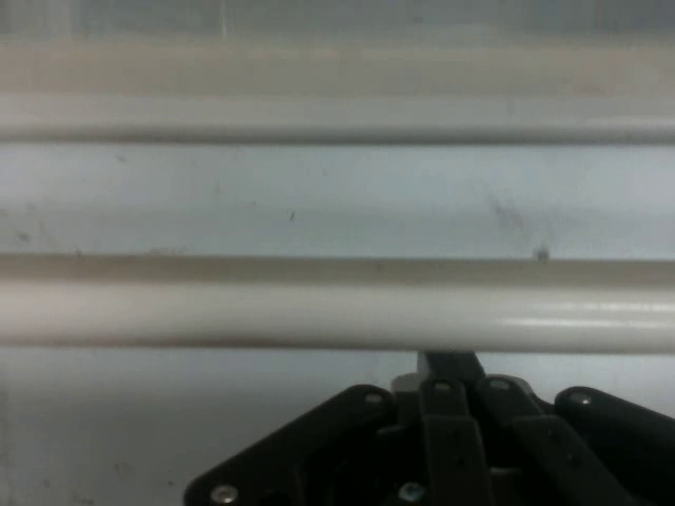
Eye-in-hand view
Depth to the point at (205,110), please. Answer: 11.2 cm
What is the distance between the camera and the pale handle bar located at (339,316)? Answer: 13.3 cm
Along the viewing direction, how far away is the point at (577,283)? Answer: 13.3 cm
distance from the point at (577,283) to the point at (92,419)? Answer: 18.9 cm
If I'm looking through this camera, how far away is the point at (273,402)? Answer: 24.5 cm
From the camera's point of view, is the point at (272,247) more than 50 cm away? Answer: No
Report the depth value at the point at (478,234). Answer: 26.8 cm
